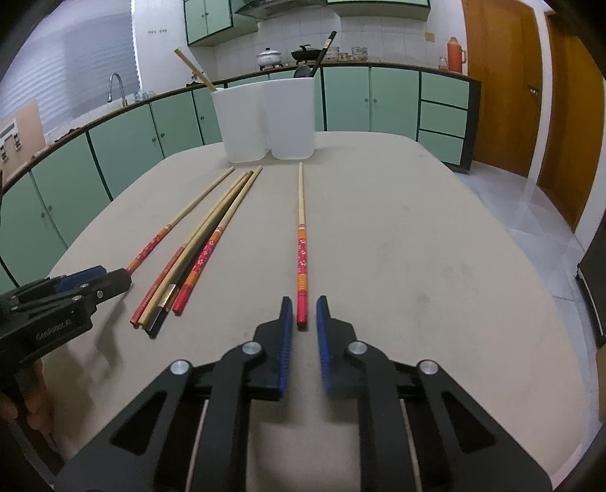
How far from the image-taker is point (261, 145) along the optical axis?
0.335 m

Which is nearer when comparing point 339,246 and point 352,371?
point 352,371

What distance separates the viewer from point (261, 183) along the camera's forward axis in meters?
0.272

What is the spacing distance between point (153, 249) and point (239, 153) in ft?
0.689

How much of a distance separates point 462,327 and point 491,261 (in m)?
0.076

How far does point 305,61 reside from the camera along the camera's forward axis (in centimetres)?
158.6

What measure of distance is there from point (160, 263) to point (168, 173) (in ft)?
0.901

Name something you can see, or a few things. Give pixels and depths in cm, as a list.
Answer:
- dark ladle [303, 72]: 28.3 cm

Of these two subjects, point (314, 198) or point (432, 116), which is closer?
point (314, 198)

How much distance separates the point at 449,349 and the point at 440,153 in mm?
1839

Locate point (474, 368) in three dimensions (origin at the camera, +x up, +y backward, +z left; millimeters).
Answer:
(-65, -87, -91)

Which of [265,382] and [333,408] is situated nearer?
[265,382]

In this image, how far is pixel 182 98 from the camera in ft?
4.411

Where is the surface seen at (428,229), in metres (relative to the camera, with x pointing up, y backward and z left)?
(0.016, -0.179, -0.107)

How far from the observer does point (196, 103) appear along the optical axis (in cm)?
149.4

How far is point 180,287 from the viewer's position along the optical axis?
0.152m

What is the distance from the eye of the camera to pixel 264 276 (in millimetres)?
156

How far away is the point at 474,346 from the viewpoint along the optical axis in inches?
3.80
